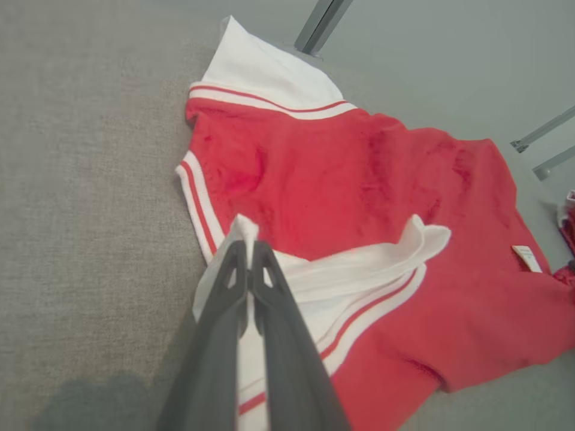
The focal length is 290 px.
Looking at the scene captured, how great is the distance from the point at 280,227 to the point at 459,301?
0.464ft

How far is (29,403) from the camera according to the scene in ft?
0.307

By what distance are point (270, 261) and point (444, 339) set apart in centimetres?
15.9

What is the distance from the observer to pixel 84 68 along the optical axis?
0.180m

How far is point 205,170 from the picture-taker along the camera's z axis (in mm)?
168

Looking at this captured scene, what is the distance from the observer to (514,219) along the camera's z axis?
362 mm

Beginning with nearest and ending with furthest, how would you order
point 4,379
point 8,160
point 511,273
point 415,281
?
1. point 4,379
2. point 8,160
3. point 415,281
4. point 511,273

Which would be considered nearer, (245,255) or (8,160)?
(245,255)

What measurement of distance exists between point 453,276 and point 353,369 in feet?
0.426

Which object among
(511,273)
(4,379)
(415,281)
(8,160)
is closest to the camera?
(4,379)

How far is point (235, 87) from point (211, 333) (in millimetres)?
198

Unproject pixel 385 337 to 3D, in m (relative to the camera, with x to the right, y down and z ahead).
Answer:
(0.056, 0.070, 0.172)

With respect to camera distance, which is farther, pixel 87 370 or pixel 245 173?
pixel 245 173

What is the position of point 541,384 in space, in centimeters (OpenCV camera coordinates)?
(24.3, 16.1, 28.6)

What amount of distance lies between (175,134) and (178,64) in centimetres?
8.1

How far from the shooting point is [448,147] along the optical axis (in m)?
0.337

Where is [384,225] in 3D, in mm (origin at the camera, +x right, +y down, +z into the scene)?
(71, 7, 223)

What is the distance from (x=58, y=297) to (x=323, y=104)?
24.2 centimetres

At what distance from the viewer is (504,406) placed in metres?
0.241

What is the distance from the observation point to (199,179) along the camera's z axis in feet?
0.543

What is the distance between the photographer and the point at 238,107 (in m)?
0.208

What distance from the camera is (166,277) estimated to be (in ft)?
0.464

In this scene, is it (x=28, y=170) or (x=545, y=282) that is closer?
(x=28, y=170)
